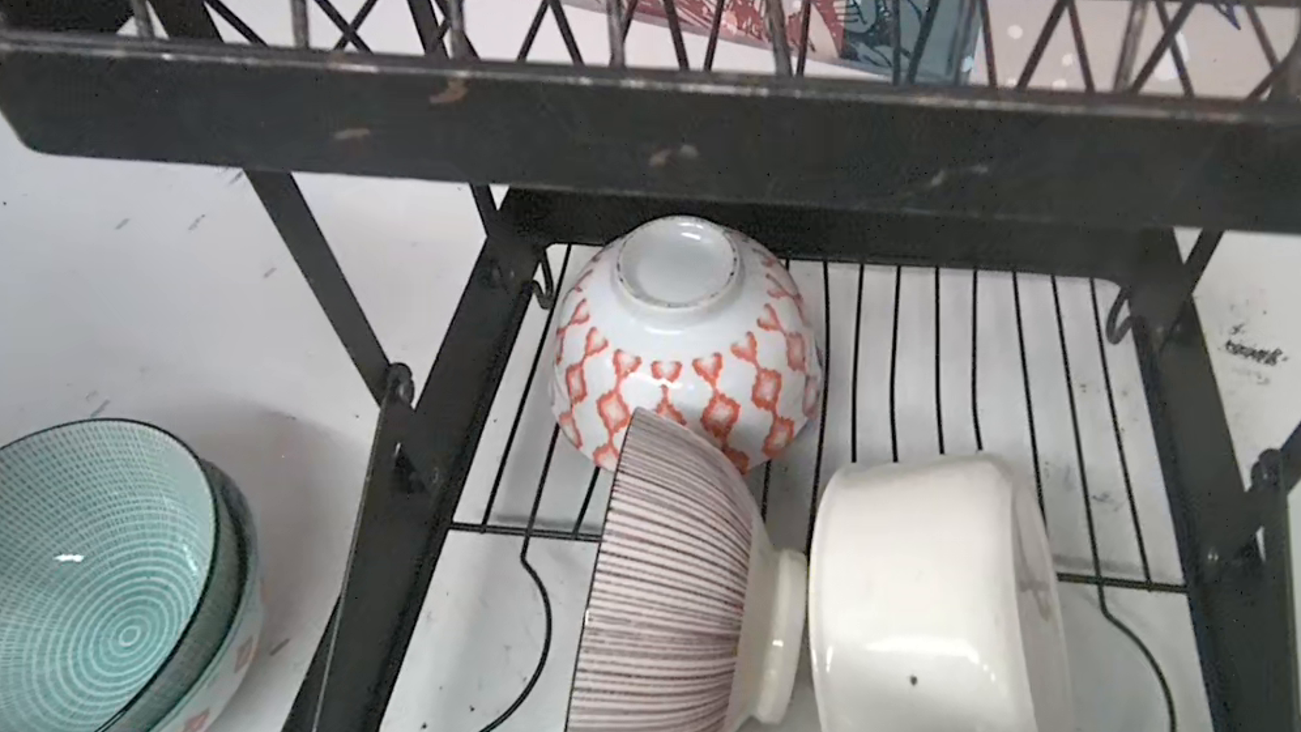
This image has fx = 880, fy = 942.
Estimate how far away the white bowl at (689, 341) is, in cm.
34.3
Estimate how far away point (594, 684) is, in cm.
21.8
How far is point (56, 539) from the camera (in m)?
0.31
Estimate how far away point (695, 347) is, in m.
0.32
